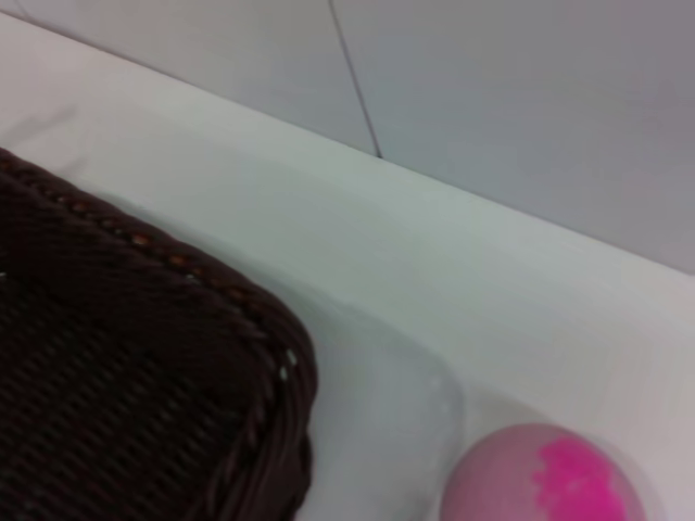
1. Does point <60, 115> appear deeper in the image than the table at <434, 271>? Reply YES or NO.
YES
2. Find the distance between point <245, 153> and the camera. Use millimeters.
433 millimetres
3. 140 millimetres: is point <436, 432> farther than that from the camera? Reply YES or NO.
YES
